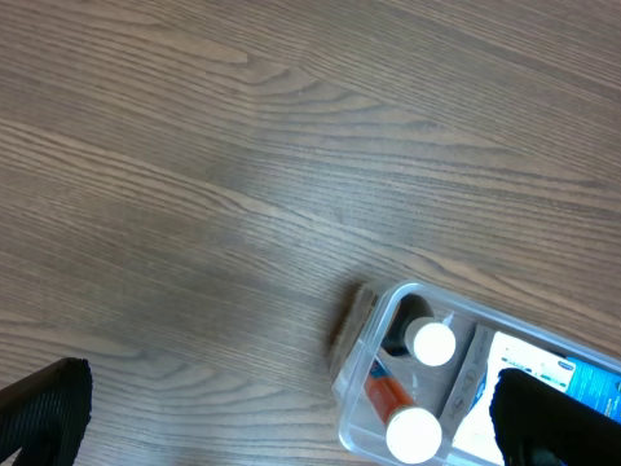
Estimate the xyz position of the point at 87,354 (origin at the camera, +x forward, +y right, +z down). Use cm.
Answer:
(35.9, -19.7, 10.7)

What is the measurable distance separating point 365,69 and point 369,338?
24.4 centimetres

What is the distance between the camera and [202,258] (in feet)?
1.22

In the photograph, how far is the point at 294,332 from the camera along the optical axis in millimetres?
386

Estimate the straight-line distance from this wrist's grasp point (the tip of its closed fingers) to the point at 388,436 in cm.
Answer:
19.2

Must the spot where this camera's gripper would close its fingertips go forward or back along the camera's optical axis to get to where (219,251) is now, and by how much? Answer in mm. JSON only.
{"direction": "forward", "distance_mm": 280}

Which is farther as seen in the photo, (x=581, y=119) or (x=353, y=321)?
(x=581, y=119)

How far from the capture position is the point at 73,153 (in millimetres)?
354

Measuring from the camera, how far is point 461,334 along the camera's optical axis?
41.1 centimetres

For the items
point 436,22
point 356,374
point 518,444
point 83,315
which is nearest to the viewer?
point 518,444

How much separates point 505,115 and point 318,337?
27.8 cm

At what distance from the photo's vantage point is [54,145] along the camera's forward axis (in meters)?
0.35

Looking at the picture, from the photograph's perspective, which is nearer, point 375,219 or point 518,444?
point 518,444

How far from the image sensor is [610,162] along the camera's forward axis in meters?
0.43

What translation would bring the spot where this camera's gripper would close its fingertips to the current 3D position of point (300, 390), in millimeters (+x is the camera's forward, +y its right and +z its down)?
(293, -4, 112)

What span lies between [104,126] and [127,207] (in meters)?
0.07

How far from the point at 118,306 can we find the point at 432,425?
0.886ft

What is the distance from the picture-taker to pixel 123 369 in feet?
1.19

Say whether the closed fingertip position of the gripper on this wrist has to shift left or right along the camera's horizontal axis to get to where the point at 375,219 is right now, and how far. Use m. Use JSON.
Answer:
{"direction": "right", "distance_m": 0.066}

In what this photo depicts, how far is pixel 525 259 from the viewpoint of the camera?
420 millimetres

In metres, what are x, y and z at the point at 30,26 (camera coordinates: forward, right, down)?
(0.347, -0.241, -0.177)

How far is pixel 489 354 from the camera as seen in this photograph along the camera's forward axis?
367 millimetres

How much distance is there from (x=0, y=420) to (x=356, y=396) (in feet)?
0.90

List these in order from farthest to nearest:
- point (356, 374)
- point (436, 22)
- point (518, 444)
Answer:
point (436, 22), point (356, 374), point (518, 444)

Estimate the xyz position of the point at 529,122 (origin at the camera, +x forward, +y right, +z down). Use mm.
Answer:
(418, 213, -108)

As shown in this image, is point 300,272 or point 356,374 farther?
point 300,272

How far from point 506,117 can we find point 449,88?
0.06 m
